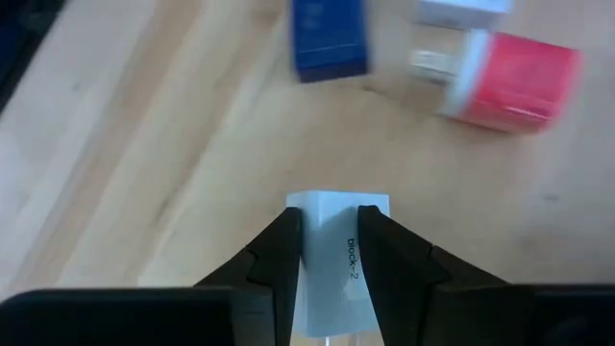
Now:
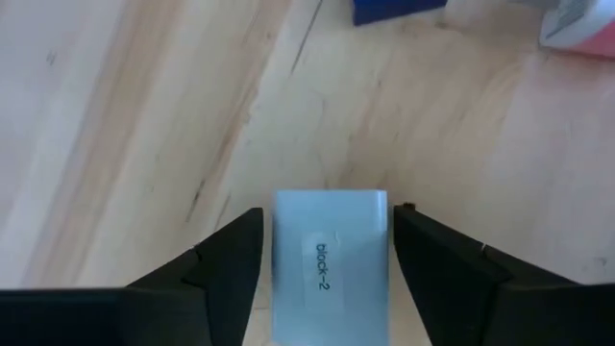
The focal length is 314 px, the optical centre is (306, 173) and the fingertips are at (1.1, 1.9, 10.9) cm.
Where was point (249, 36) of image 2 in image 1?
[222, 81]
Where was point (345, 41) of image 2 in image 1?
[292, 95]
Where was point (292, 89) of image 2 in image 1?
[247, 129]
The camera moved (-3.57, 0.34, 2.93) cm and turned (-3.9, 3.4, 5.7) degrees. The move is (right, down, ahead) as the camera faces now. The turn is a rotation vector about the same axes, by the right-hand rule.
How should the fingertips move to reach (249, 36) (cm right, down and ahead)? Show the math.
Same point in image 1: (222, 81)
Lens distortion: small
Without the rotation = (222, 81) rotated by (3.9, -3.4, -5.7) degrees = (189, 66)
Parallax in x = 189 − 249 = -60 px
Pixels from centre = 189 − 306 = -117 px
Depth = (focal length × move right − pixels from centre × move ahead) / parallax = (314 × (-3.57) − (-117) × 2.93) / (-60) = (-1120.98 − (-342.81)) / (-60) = -778.17 / (-60) = 13.0 cm
Right of the camera = (x − centre x) × depth / focal length = (249 − 306) × 13.0 / 314 = -2.4 cm
Down from the camera = (y − centre y) × depth / focal length = (36 − 173) × 13.0 / 314 = -5.7 cm
Offset = (right, down, depth) − fingertips = (-2.4, -5.7, 13.0) − (1.1, 1.9, 10.9) = (-3.5, -7.6, 2.1) cm
Between the fingers? no
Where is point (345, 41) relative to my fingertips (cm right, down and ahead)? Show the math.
Same point in image 1: (292, 95)
Lens distortion: small
Without the rotation = (292, 95) rotated by (3.9, -3.4, -5.7) degrees = (264, 74)
Parallax in x = 264 − 345 = -81 px
Pixels from centre = 264 − 306 = -42 px
Depth = (focal length × move right − pixels from centre × move ahead) / parallax = (314 × (-3.57) − (-42) × 2.93) / (-81) = (-1120.98 − (-123.06)) / (-81) = -997.92 / (-81) = 12.3 cm
Right of the camera = (x − centre x) × depth / focal length = (345 − 306) × 12.3 / 314 = 1.5 cm
Down from the camera = (y − centre y) × depth / focal length = (41 − 173) × 12.3 / 314 = -5.2 cm
Offset = (right, down, depth) − fingertips = (1.5, -5.2, 12.3) − (1.1, 1.9, 10.9) = (0.4, -7.1, 1.4) cm
Between the fingers? no
